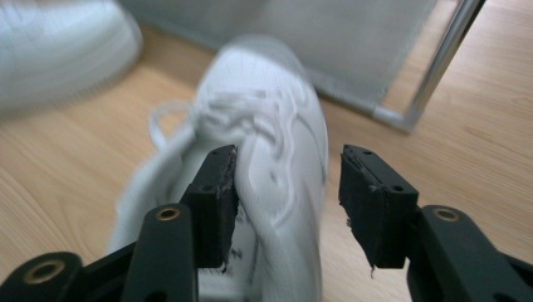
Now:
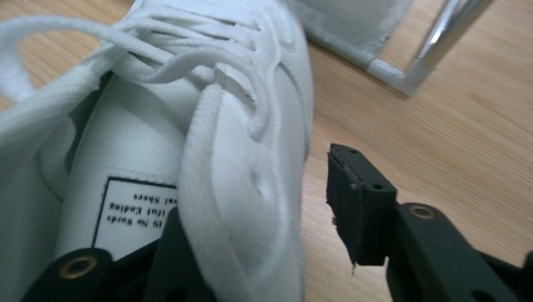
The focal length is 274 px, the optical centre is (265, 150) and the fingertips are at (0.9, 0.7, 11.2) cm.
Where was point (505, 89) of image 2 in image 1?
[495, 121]
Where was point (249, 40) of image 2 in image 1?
[275, 103]
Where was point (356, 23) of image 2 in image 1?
[360, 81]
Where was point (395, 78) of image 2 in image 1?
[395, 120]
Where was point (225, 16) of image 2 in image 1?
[262, 90]
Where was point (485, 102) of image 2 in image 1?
[478, 132]
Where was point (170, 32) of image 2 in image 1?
[226, 103]
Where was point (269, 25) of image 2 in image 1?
[288, 92]
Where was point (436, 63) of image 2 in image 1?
[425, 104]
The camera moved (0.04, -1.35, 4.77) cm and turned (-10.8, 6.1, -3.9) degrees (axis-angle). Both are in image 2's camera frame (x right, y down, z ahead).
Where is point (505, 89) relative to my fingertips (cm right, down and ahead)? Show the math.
Match in image 1: (495, 121)
Lens distortion: small
With the camera's turn undone = (495, 121) rotated by (10.8, -6.1, 3.9) degrees = (458, 86)
Shift in x = 458 − 505 = -47 px
Pixels from centre = 458 − 265 = 193 px
Depth = (focal length × move right − pixels from centre × move ahead) ÷ shift = (274 × 0.04 − 193 × 4.77) ÷ (-47) = (10.96 − 920.61) ÷ (-47) = -909.65 ÷ (-47) = 19.4 cm
Right of the camera ≈ 17.2 cm
Down from the camera ≈ -4.3 cm
Offset = (right, down, depth) − fingertips = (17.2, -4.3, 19.4) − (0.9, 0.7, 11.2) = (16.3, -5.0, 8.2) cm
Between the fingers? no
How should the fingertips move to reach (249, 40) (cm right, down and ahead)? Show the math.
Match in image 1: (275, 103)
Lens distortion: small
With the camera's turn undone = (275, 103) rotated by (10.8, -6.1, 3.9) degrees = (251, 47)
Shift in y = 47 − 40 = 7 px, too small to triangulate
Depth ≈ 10.8 cm
Right of the camera = (x − centre x) × depth ÷ focal length = (249 − 265) × 10.8 ÷ 274 = -0.6 cm
Down from the camera = (y − centre y) × depth ÷ focal length = (40 − 150) × 10.8 ÷ 274 = -4.3 cm
Offset = (right, down, depth) − fingertips = (-0.6, -4.3, 10.8) − (0.9, 0.7, 11.2) = (-1.5, -5.0, -0.4) cm
Between the fingers? no
